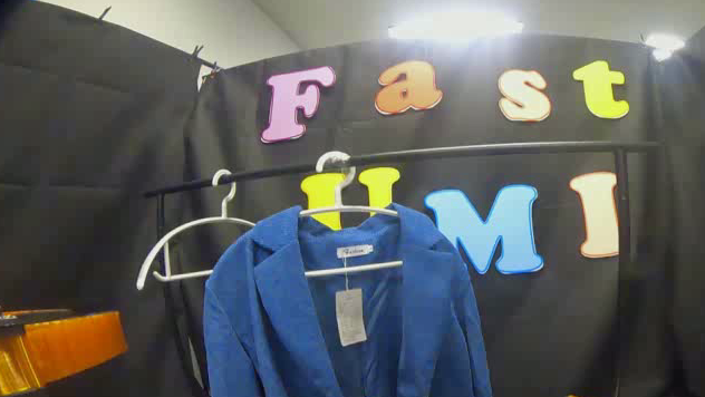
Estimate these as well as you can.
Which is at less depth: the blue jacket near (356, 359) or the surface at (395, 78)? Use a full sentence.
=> Comparing the blue jacket near (356, 359) and the surface at (395, 78), the smaller distance from the camera belongs to the blue jacket near (356, 359).
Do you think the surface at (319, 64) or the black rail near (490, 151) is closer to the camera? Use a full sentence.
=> Weighing the surface at (319, 64) against the black rail near (490, 151) for camera distance, the nearer is the black rail near (490, 151).
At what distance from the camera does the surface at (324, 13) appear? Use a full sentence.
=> Seen from the camera, the surface at (324, 13) lies at a depth of 233.1 cm.
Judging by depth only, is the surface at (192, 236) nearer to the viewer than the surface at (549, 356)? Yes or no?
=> No.
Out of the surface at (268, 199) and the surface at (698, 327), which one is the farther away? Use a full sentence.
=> Of the surface at (268, 199) and the surface at (698, 327), the more distant from the viewpoint is the surface at (268, 199).
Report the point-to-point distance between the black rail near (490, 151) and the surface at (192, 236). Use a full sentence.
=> The estimated distance from the surface at (192, 236) to the black rail near (490, 151) is 98.0 cm.
